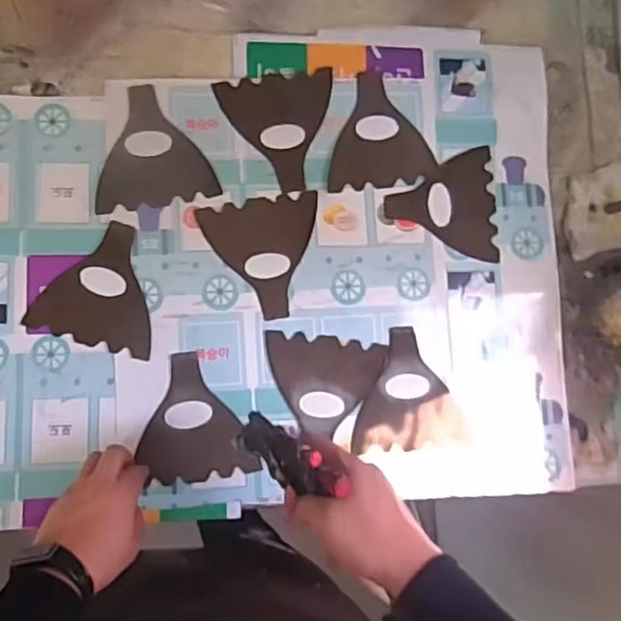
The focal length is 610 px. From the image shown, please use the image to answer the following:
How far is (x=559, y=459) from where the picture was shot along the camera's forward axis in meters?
0.746

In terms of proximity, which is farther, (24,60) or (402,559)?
(24,60)

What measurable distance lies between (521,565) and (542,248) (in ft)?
2.574

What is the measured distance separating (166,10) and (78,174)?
211mm

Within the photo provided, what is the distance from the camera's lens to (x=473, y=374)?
73.4cm

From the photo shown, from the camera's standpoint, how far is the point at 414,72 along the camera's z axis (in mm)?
716

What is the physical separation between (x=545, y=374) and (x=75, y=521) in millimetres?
530

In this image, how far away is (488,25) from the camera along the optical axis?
0.739 metres

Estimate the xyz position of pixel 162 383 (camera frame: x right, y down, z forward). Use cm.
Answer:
(-16.1, 7.6, 64.6)

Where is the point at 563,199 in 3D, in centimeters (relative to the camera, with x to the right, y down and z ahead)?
(28.9, -13.4, 76.1)

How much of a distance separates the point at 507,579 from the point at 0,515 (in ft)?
3.390

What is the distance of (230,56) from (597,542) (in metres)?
1.019

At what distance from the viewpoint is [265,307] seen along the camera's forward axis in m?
0.676

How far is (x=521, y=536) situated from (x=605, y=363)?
0.652 meters

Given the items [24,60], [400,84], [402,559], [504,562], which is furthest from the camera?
[504,562]

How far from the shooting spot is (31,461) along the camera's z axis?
0.615m

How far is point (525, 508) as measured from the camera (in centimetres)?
129.2

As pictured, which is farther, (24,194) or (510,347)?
(510,347)

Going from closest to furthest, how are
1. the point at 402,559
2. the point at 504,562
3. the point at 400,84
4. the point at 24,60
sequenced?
the point at 402,559 < the point at 24,60 < the point at 400,84 < the point at 504,562

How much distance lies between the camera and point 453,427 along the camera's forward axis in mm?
716

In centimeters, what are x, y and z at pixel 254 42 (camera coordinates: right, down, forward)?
(-6.6, -30.7, 67.5)

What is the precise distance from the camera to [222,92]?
0.661 meters

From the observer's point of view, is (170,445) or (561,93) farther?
(561,93)
